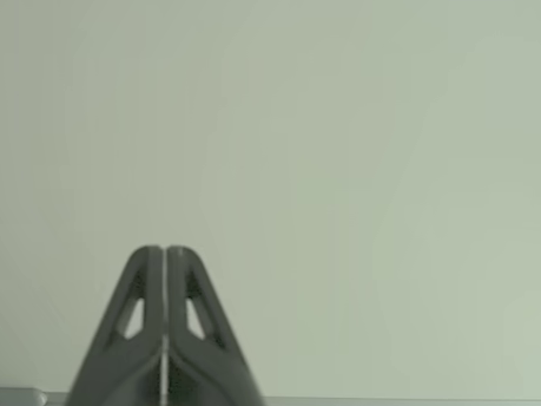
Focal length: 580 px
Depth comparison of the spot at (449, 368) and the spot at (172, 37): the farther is the spot at (449, 368).
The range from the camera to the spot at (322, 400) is eighty-four centimetres.
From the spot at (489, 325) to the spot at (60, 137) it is fifty-seven centimetres.
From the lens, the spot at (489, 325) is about seventy-eight centimetres away.
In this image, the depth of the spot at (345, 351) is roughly seventy-nine centimetres.
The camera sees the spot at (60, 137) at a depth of fifty-nine centimetres.
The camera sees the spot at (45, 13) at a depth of fifty-two centimetres.
